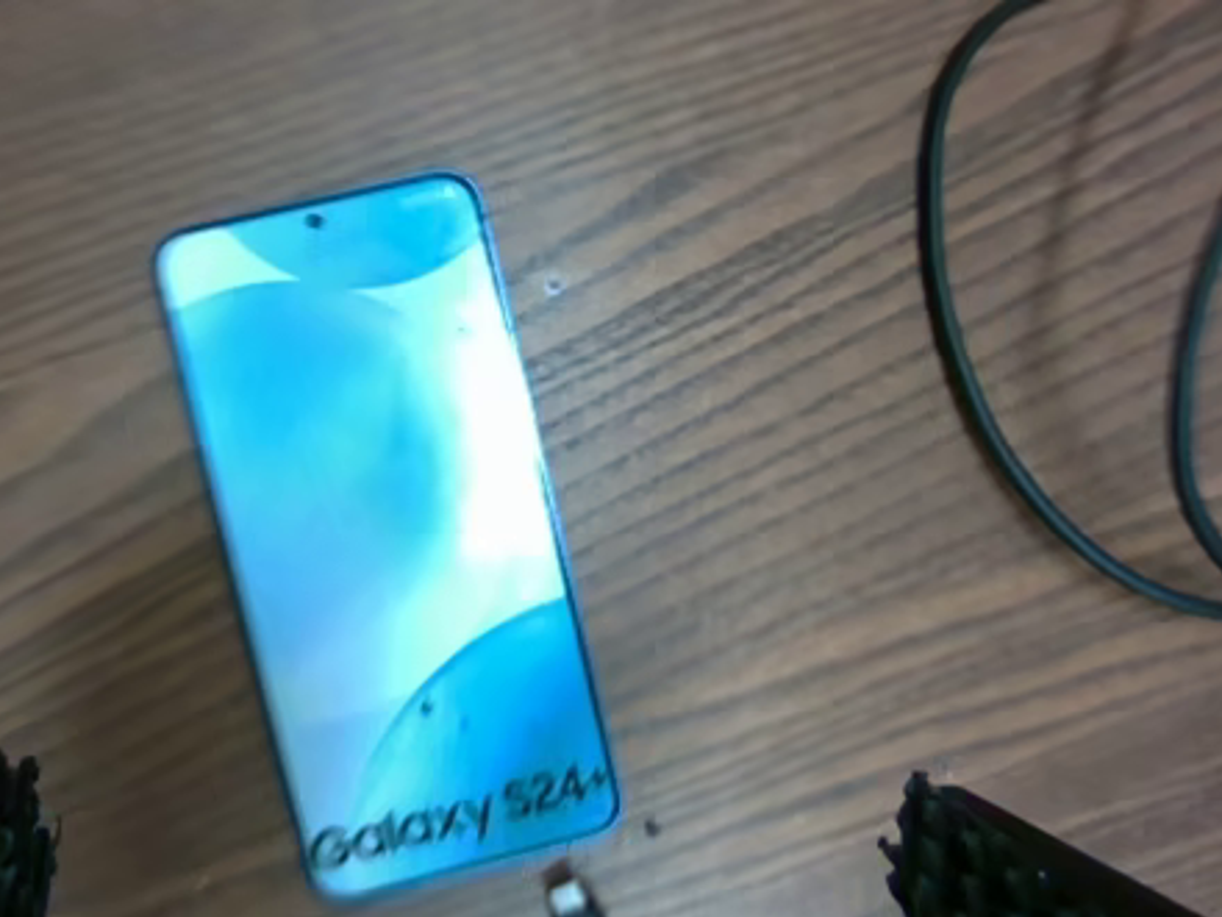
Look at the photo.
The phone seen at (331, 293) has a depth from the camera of 8 in.
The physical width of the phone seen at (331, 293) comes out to 3 in.
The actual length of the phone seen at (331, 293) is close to 6 in.
